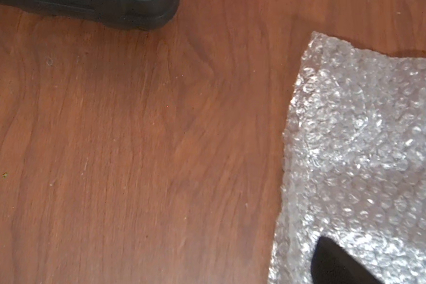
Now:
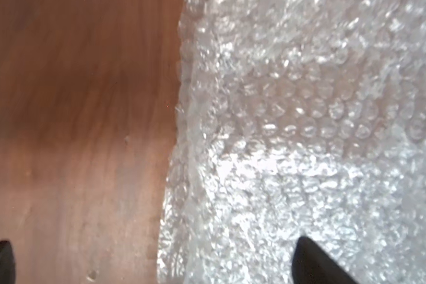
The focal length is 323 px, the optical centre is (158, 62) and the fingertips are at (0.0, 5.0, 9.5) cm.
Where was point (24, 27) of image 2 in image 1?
[190, 128]
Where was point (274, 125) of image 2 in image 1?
[351, 209]
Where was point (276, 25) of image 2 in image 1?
[349, 139]
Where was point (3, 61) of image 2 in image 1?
[178, 147]
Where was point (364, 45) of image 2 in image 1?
[421, 159]
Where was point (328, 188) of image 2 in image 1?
[399, 265]
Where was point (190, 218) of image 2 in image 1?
[290, 269]
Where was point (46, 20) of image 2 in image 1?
[202, 126]
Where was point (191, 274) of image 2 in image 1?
out of view
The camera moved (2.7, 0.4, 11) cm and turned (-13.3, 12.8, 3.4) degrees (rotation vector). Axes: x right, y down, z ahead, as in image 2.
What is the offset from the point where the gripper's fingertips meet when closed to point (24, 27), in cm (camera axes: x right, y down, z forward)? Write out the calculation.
In image 1: (190, 128)
Lens distortion: small
Without the rotation = (190, 128) rotated by (13.3, -12.8, -3.4) degrees = (119, 52)
Parallax in x = 119 - 24 = 95 px
Pixels from centre = 119 - 158 = -39 px
Depth = (focal length * move right - pixels from centre * move ahead) / parallax = (323 * 2.7 - (-39) * 11) / 95 = (872.1 - (-429)) / 95 = 1301.1 / 95 = 13.7 cm
Right of the camera = (x - centre x) * depth / focal length = (24 - 158) * 13.7 / 323 = -5.7 cm
Down from the camera = (y - centre y) * depth / focal length = (27 - 62) * 13.7 / 323 = -1.5 cm
From the fingertips = (right, down, depth) - fingertips = (-5.7, -1.5, 13.7) - (0.0, 5.0, 9.5) = (-5.7, -6.5, 4.2) cm
Between the fingers? no
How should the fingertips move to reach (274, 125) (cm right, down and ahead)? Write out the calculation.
In image 1: (351, 209)
Lens distortion: small, but non-square pixels can throw off triangulation
Depth ~ 16.3 cm
Right of the camera ~ 5.9 cm
Down from the camera ~ 3.0 cm
From the fingertips = (right, down, depth) - fingertips = (5.9, 3.0, 16.3) - (0.0, 5.0, 9.5) = (5.9, -2.0, 6.8) cm
Between the fingers? no
